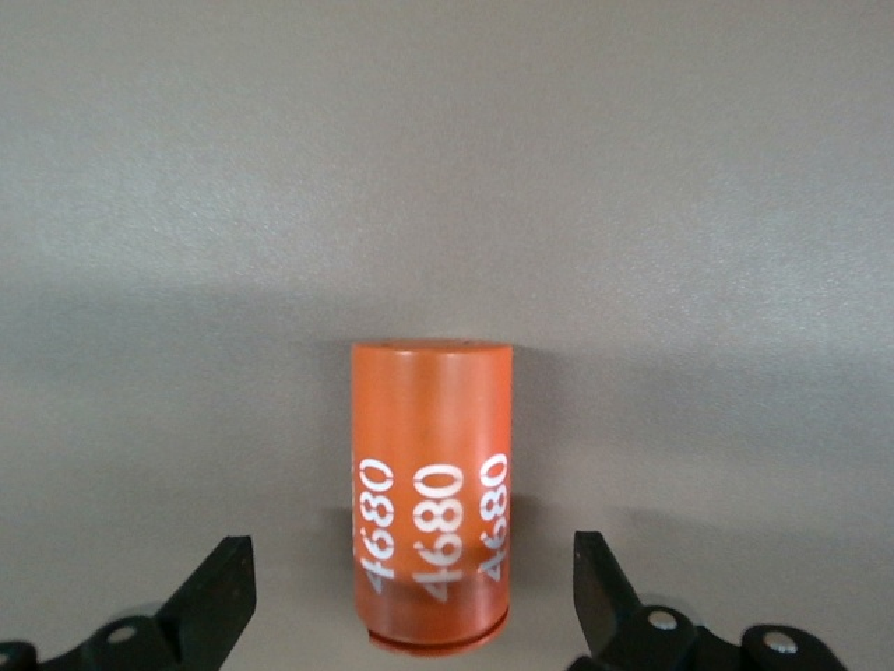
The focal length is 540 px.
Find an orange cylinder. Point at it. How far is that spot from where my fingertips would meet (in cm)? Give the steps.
Where the fingertips would meet: pixel (417, 546), depth ≈ 16.4 cm
Orange cylinder: pixel (433, 399), depth ≈ 13.9 cm
Forward = object depth - fingertip depth = 13.9 - 16.4 = -2.5 cm
Right of the fingertips ≈ 0.6 cm
Down from the fingertips ≈ -4.8 cm
Straight-line distance = √(forward² + right² + down²) = √((-2.5)² + 0.6² + (-4.8)²) = 5.4 cm
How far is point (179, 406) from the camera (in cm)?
18.0
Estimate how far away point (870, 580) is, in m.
0.174
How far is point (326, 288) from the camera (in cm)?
17.5
